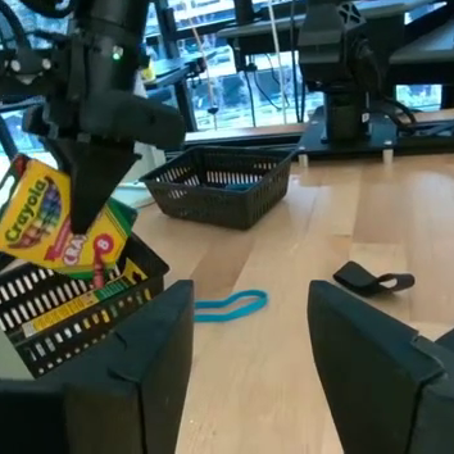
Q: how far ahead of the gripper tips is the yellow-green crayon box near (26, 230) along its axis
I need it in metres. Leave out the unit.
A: 0.189
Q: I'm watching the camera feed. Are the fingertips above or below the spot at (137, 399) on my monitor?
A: above
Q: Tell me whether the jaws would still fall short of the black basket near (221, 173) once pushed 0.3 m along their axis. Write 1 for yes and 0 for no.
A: 1
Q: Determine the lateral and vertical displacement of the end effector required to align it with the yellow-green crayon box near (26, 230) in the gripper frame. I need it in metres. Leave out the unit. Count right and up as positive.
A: -0.148, -0.051
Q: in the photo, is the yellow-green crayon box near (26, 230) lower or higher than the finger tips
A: higher
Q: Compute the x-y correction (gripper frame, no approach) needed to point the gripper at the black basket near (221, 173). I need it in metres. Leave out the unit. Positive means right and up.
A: 0.001, -0.065
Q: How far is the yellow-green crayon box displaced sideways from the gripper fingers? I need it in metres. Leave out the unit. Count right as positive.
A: -0.148
